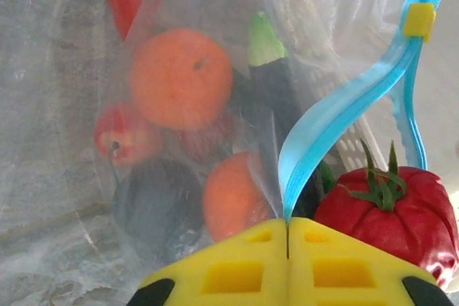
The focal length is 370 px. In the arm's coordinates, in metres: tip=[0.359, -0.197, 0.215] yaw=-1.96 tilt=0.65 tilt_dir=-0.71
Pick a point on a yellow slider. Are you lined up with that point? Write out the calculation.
Yellow slider: at (419, 19)
Going straight down, the gripper lands at: (235, 195)
Gap right in the picture ≈ 0.058 m
Gap up in the picture ≈ 0.074 m
Picture right, in the arm's axes = (cos(yaw), sin(yaw)) = (cos(-1.96), sin(-1.96)) = (-0.379, -0.925)
Picture up, in the arm's axes = (-sin(yaw), cos(yaw)) = (0.925, -0.379)
Move = gap right * picture right + gap up * picture up = 0.058 * (-0.379, -0.925) + 0.074 * (0.925, -0.379) = (0.046, -0.082) m
Target = tip + move = (0.359, -0.197) + (0.046, -0.082) = (0.405, -0.279) m
Length of the move = sqrt(0.046^2 + (-0.082)^2) = 0.094 m
Lined up (within 0.02 m)? 0.094 >= 0.02, so no
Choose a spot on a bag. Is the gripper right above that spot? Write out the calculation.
Bag: at (53, 65)
Going straight down, the gripper lands at: (235, 195)
Gap right in the picture ≈ -0.129 m
Gap up in the picture ≈ 0.091 m
Picture right, in the arm's axes = (cos(yaw), sin(yaw)) = (cos(-1.96), sin(-1.96)) = (-0.379, -0.925)
Picture up, in the arm's axes = (-sin(yaw), cos(yaw)) = (0.925, -0.379)
Move = gap right * picture right + gap up * picture up = -0.129 * (-0.379, -0.925) + 0.091 * (0.925, -0.379) = (0.133, 0.085) m
Target = tip + move = (0.359, -0.197) + (0.133, 0.085) = (0.492, -0.112) m
Length of the move = sqrt(0.133^2 + 0.085^2) = 0.158 m
Lined up (within 0.02 m)? 0.158 >= 0.02, so no
